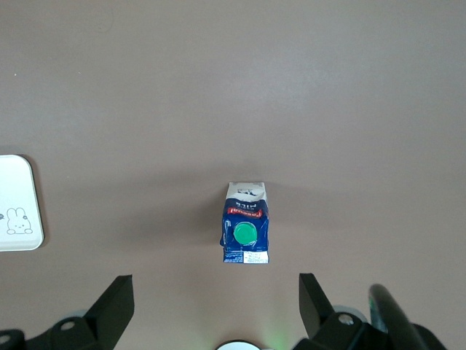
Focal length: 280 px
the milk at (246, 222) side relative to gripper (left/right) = right
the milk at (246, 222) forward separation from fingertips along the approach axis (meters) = 0.259
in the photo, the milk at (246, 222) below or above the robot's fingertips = above
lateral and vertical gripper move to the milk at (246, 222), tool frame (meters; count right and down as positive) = [0.031, 0.041]
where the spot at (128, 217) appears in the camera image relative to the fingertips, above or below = above
